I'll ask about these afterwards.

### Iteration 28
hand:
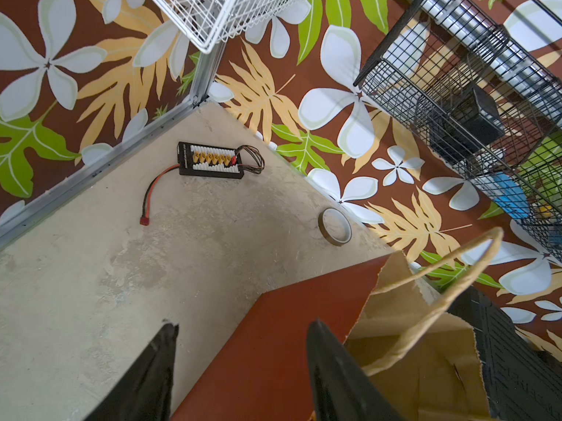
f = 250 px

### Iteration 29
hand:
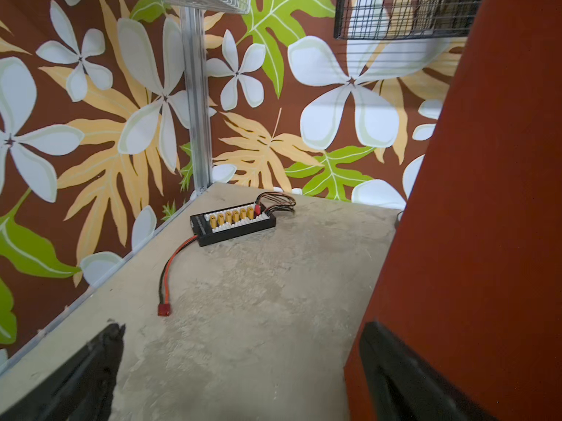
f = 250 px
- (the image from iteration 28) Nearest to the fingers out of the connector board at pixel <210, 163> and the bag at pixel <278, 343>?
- The bag
